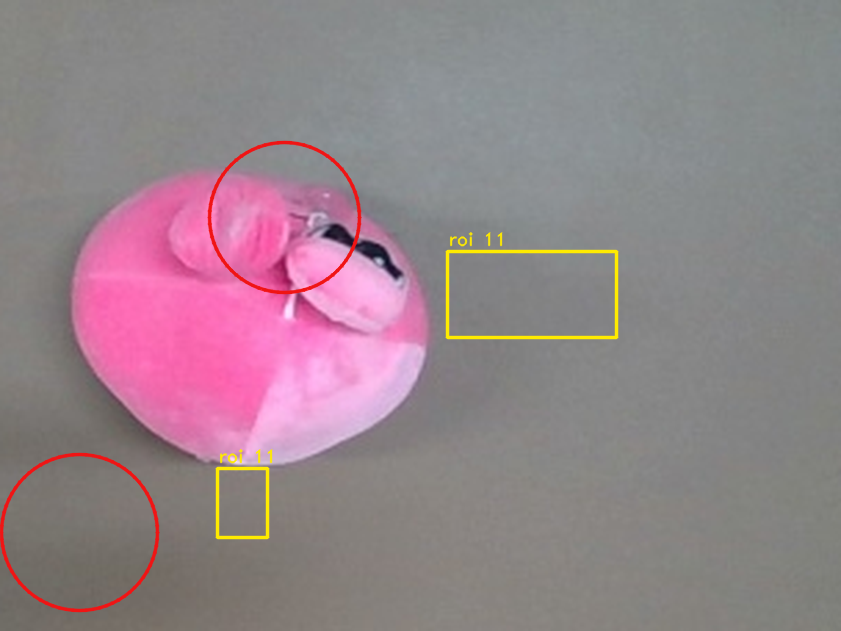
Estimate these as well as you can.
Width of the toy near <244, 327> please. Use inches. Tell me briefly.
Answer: Around 7.2 inches across.
